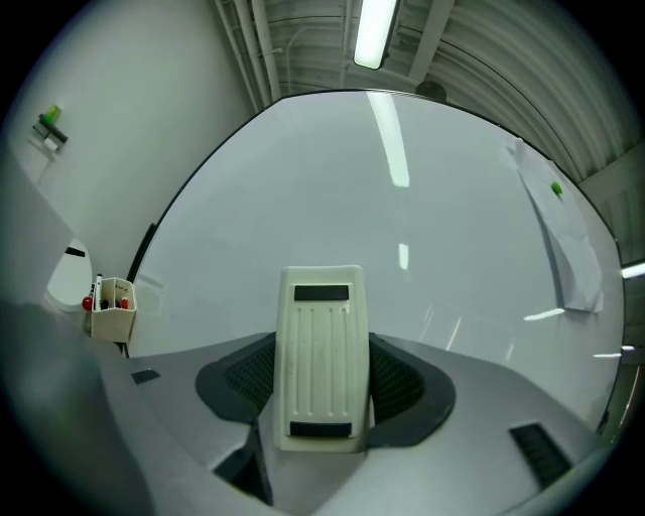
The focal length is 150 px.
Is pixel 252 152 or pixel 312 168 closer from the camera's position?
pixel 312 168

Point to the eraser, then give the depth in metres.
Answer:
[320,355], 0.076 metres

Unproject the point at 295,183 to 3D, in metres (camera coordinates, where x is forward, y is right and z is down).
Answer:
(0.179, -0.034, -0.092)

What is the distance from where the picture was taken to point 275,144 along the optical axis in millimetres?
234

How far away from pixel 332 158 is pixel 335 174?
0.036 metres

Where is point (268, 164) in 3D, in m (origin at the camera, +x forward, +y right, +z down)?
(0.211, -0.086, -0.146)

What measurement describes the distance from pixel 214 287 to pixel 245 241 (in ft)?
0.215

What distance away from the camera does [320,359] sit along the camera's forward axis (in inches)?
2.97

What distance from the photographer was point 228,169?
0.805 feet

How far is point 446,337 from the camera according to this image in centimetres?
9.4

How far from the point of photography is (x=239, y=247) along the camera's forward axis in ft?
0.532

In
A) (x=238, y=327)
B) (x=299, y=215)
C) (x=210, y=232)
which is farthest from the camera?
(x=210, y=232)

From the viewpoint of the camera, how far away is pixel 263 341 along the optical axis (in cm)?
7.7

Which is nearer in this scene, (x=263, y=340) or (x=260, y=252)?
(x=263, y=340)

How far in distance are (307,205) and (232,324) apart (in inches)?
5.79

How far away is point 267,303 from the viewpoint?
0.131 m

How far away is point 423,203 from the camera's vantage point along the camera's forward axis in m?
0.139

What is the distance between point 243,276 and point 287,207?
9.0 cm
